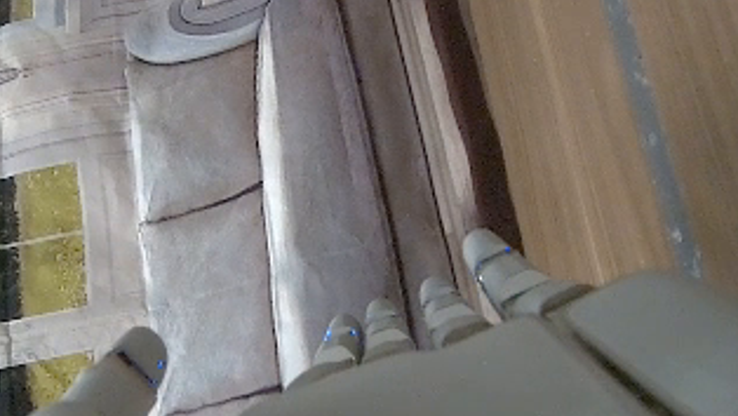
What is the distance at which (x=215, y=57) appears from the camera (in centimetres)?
58.2

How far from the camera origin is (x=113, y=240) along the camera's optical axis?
533 mm

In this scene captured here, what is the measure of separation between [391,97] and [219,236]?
0.710 ft

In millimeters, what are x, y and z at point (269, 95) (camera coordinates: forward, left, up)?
(551, 109, 110)

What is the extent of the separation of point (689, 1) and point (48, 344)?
0.559 m

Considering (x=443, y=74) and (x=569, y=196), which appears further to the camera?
(x=443, y=74)

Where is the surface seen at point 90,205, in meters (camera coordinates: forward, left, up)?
(0.538, 0.309, 0.003)

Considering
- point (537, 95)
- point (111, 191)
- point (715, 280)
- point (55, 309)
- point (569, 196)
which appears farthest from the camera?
point (111, 191)

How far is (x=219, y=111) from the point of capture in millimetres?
565

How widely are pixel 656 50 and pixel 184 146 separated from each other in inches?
18.05

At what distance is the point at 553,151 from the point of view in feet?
1.219

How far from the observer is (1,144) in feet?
1.780

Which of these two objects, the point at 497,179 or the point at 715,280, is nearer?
the point at 715,280

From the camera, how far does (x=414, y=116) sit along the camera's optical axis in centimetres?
52.5

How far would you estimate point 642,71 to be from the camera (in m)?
0.243

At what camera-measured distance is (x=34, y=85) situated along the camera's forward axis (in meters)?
0.566

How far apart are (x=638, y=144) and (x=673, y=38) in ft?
0.170

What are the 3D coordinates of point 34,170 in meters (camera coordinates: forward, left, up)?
(0.539, 0.377, 0.039)

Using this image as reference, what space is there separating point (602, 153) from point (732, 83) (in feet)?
0.350

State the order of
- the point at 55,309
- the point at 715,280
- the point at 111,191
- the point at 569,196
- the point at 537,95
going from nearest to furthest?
the point at 715,280, the point at 569,196, the point at 537,95, the point at 55,309, the point at 111,191

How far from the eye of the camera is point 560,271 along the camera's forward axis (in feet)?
1.316

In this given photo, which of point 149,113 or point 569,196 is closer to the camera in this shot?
point 569,196
